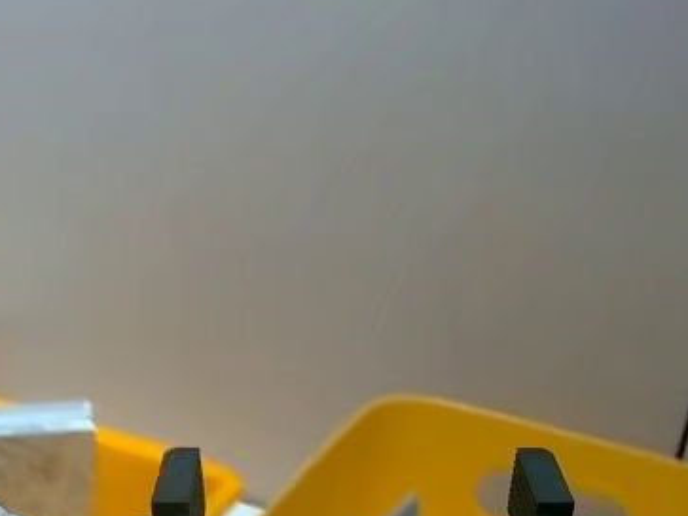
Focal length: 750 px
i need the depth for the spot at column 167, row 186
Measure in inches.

18.0 inches

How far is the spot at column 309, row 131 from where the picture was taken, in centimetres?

42.6 centimetres

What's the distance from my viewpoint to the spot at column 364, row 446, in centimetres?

37.6 centimetres

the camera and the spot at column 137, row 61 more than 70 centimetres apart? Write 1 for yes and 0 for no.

0

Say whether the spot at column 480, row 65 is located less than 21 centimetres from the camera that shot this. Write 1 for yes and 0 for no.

0

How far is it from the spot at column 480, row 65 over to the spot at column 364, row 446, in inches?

8.1 inches

